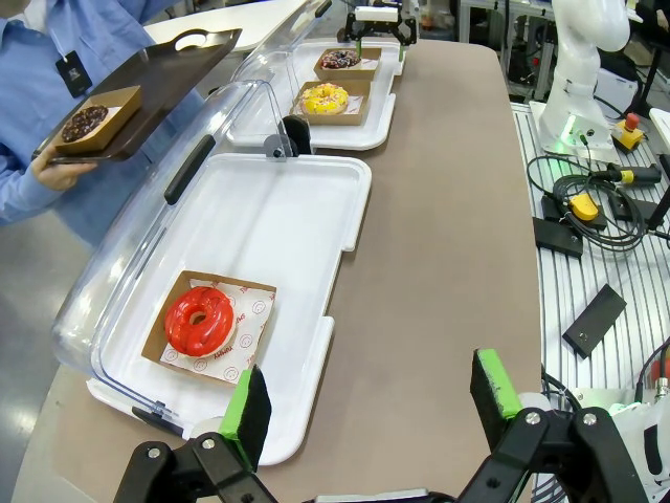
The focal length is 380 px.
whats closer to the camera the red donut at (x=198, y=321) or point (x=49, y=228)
red donut at (x=198, y=321)
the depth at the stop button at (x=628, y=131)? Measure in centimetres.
75.8
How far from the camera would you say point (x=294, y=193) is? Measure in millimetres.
584
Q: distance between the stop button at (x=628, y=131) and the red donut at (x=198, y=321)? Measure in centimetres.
108.7
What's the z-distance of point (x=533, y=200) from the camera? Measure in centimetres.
71.9
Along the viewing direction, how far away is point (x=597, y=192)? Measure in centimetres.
71.3
